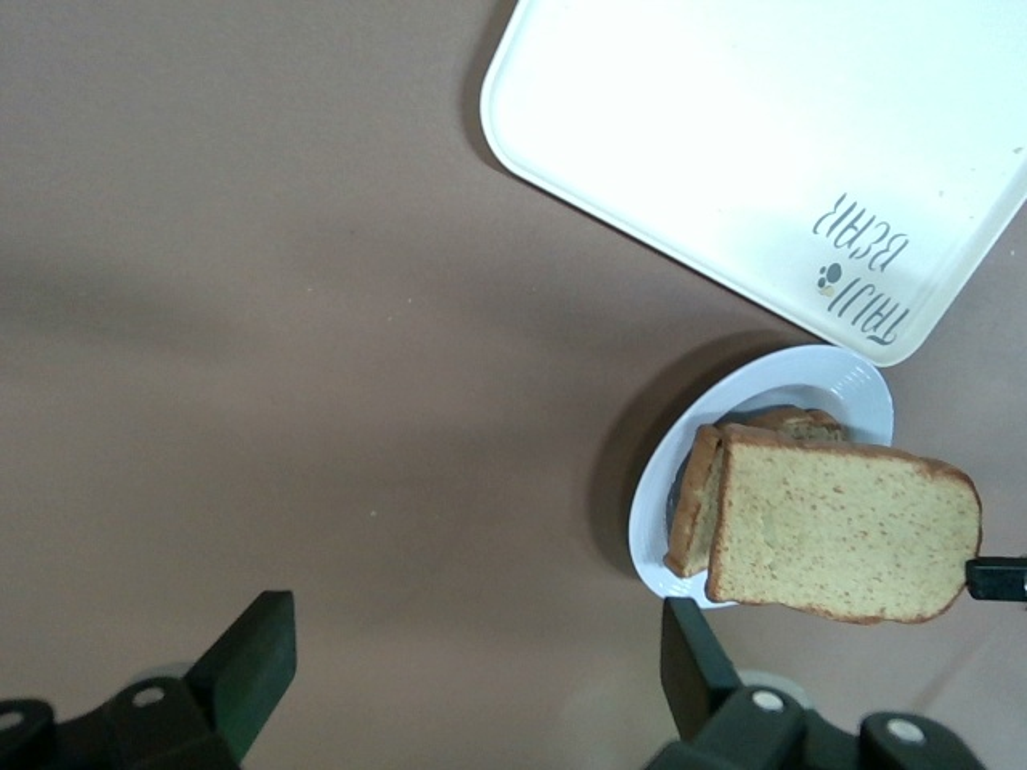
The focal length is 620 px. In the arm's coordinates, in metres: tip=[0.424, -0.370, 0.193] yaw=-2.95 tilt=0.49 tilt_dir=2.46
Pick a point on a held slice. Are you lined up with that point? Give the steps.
Held slice: at (843, 530)
Spot straight below the gripper: (375, 354)
Offset right in the image ≈ 0.263 m
Offset up in the image ≈ -0.126 m
Image right, in the arm's axes = (cos(yaw), sin(yaw)) = (cos(-2.95), sin(-2.95)) = (-0.982, -0.190)
Image up, in the arm's axes = (-sin(yaw), cos(yaw)) = (0.190, -0.982)
Move = offset right * image right + offset up * image up = 0.263 * (-0.982, -0.190) + (-0.126) * (0.190, -0.982) = (-0.282, 0.074) m
New position = tip + move = (0.424, -0.370) + (-0.282, 0.074) = (0.142, -0.296) m
Length of the move = sqrt((-0.282)^2 + 0.074^2) = 0.292 m
Lined up (within 0.02 m)? 0.292 >= 0.02, so no
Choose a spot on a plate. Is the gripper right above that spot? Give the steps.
Plate: at (819, 379)
Spot straight below the gripper: (375, 354)
Offset right in the image ≈ 0.285 m
Offset up in the image ≈ -0.053 m
Image right, in the arm's axes = (cos(yaw), sin(yaw)) = (cos(-2.95), sin(-2.95)) = (-0.982, -0.190)
Image up, in the arm's axes = (-sin(yaw), cos(yaw)) = (0.190, -0.982)
Move = offset right * image right + offset up * image up = 0.285 * (-0.982, -0.190) + (-0.053) * (0.190, -0.982) = (-0.290, -0.002) m
New position = tip + move = (0.424, -0.370) + (-0.290, -0.002) = (0.134, -0.372) m
Length of the move = sqrt((-0.290)^2 + (-0.002)^2) = 0.290 m
Lined up (within 0.02 m)? 0.290 >= 0.02, so no
